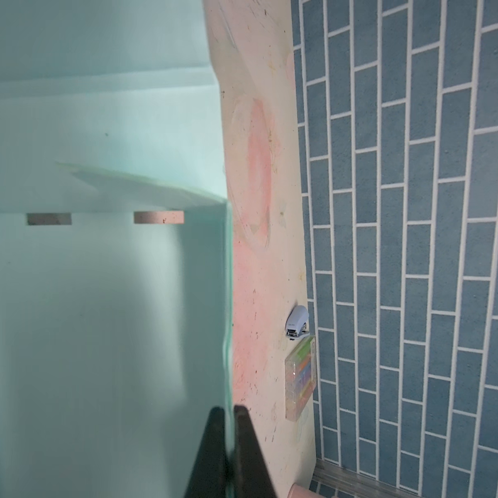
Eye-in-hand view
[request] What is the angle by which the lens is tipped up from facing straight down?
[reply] 64°
